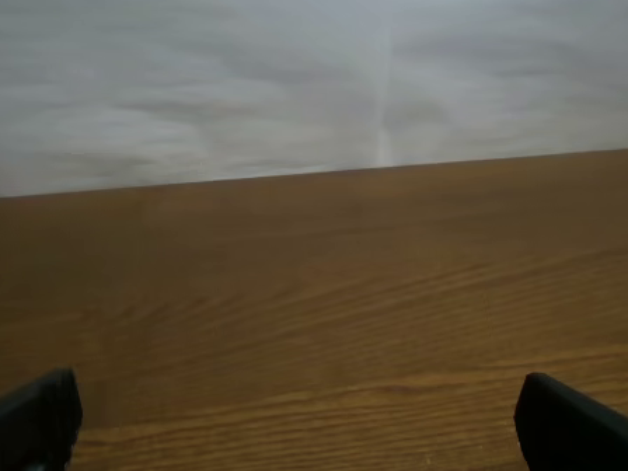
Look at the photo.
Which has more distance from the camera: the spot at <202, 440> or the spot at <404, 338>? spot at <404, 338>
What's the depth to the pale wall @ <274, 63>, in millimeters? 573
Does the spot at <575, 196> appear closer to the camera than the spot at <24, 435> in this picture? Reply YES or NO. NO
What's the depth to the spot at <195, 17>, in millimeters? 527
From where this photo was taken, how far away is the spot at <261, 153>, in millimeters? 629
quick q: the spot at <49, 404> under 39 mm from the cam? Reply YES or NO. NO
